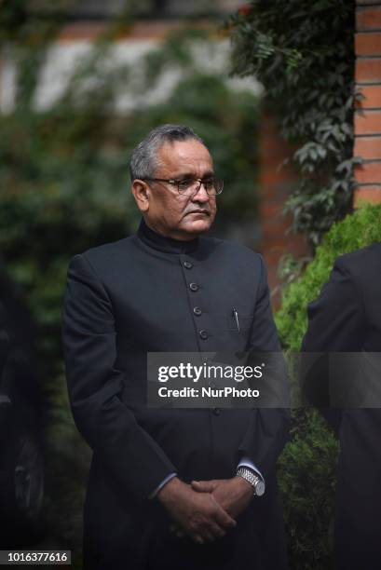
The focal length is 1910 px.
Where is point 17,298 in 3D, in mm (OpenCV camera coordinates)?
(-1104, 86, 12180)

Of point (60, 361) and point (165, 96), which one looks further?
point (165, 96)

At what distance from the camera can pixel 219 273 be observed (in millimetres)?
5797

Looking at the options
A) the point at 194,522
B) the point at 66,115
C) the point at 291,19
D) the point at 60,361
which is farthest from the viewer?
the point at 66,115

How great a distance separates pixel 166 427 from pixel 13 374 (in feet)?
9.90

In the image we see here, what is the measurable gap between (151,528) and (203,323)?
0.61 meters

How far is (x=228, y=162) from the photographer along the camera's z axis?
20594 millimetres

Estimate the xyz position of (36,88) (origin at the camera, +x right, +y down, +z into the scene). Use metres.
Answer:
(-1.71, -2.20, 21.33)

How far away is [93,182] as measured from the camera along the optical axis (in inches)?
774

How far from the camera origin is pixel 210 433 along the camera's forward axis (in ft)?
18.0

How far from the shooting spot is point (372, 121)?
25.9 feet

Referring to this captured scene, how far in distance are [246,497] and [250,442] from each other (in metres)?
0.17

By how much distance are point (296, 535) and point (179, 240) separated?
5.17ft

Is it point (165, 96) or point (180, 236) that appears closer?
point (180, 236)

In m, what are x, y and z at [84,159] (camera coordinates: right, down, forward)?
(-1.14, -1.34, 20.50)

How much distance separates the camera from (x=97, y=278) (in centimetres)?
549

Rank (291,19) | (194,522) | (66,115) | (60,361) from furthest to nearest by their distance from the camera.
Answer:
(66,115) → (60,361) → (291,19) → (194,522)

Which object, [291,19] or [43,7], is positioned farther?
[43,7]

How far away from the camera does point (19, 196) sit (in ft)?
62.0

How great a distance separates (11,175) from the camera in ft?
63.8

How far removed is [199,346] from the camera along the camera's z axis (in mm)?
5535

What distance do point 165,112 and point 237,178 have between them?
114 cm

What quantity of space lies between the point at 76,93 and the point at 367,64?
13769 mm
